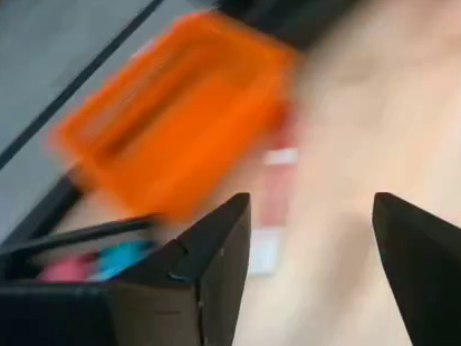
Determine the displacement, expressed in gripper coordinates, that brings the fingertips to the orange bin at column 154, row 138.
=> 120 millimetres to the left, 42 millimetres down and 195 millimetres forward
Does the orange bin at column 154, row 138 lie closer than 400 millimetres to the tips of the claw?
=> yes
